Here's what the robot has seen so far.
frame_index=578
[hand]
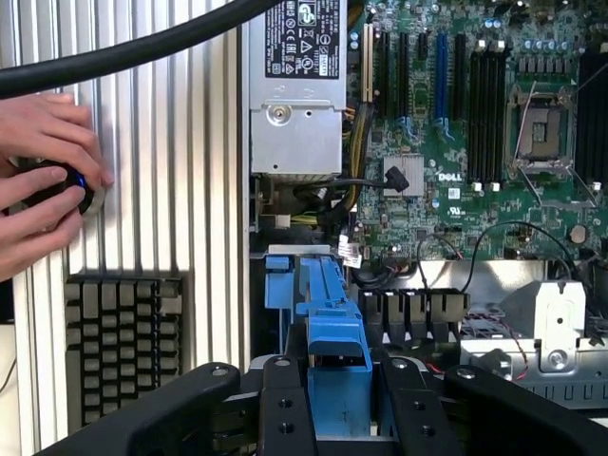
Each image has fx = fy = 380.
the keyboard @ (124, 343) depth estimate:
40 centimetres
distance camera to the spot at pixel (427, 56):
40 centimetres
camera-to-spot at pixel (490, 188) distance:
41 centimetres
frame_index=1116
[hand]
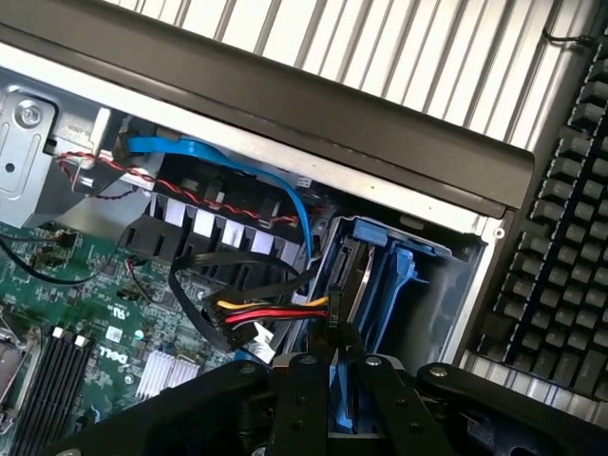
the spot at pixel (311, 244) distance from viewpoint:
24 centimetres
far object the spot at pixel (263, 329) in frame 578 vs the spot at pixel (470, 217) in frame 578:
The spot at pixel (470, 217) in frame 578
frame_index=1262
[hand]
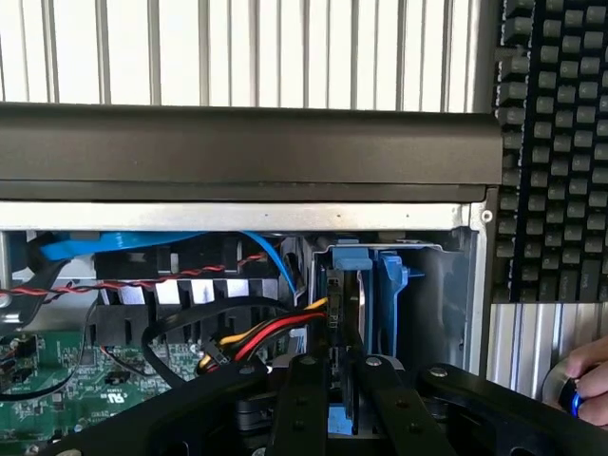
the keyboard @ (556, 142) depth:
30 centimetres
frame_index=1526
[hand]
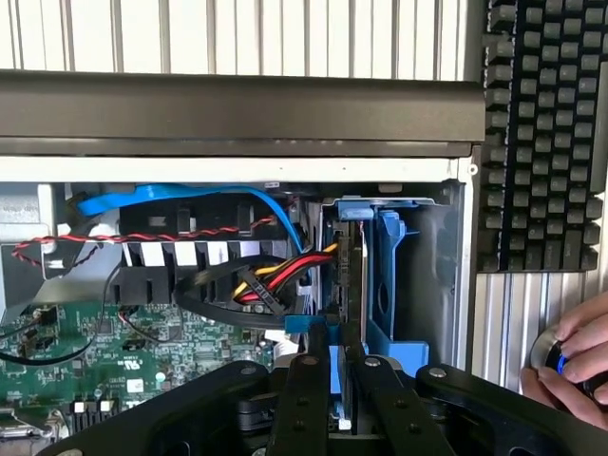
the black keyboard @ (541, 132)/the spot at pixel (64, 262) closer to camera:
The spot at pixel (64, 262)
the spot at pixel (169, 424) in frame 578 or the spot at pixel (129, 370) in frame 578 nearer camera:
The spot at pixel (169, 424) in frame 578
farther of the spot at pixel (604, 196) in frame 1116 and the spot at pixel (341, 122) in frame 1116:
The spot at pixel (604, 196) in frame 1116
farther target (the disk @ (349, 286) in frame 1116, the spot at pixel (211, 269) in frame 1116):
The spot at pixel (211, 269) in frame 1116
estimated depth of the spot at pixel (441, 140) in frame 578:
41 centimetres
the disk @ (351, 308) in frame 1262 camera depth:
17 centimetres
